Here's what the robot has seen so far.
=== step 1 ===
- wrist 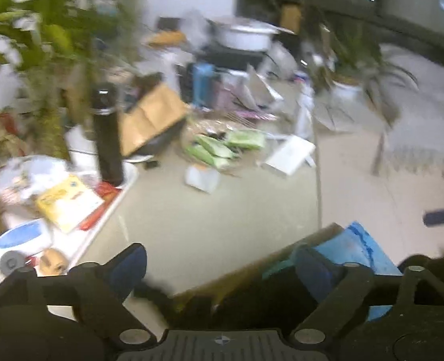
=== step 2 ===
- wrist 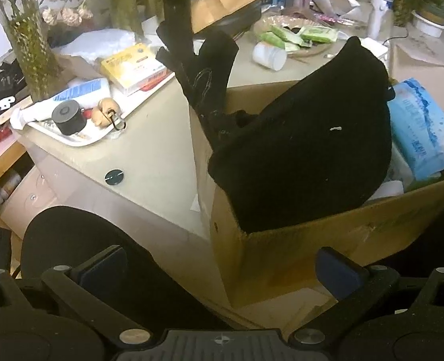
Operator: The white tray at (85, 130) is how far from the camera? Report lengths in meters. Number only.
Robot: 0.505
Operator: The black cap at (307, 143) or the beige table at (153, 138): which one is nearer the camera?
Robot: black cap
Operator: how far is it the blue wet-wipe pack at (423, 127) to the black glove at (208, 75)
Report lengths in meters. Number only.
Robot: 0.235
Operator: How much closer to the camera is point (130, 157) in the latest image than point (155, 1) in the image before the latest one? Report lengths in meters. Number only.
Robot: 0.983
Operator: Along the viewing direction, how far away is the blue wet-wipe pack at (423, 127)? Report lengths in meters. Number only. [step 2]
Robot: 0.259
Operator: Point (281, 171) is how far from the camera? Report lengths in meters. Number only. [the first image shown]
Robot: 0.774
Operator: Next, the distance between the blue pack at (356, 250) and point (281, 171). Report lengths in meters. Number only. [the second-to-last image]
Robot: 0.447
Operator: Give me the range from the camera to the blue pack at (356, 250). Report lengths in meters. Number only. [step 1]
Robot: 0.342
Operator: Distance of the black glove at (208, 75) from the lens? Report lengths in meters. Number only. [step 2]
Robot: 0.191
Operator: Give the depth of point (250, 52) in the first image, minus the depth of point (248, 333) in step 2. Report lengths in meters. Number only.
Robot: 0.985
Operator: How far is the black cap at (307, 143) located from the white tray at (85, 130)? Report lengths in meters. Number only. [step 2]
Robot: 0.465
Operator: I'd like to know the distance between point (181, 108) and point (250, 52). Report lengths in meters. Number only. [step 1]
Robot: 0.502
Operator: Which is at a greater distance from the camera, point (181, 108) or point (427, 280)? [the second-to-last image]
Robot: point (181, 108)
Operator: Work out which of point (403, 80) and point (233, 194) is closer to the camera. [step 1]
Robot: point (233, 194)
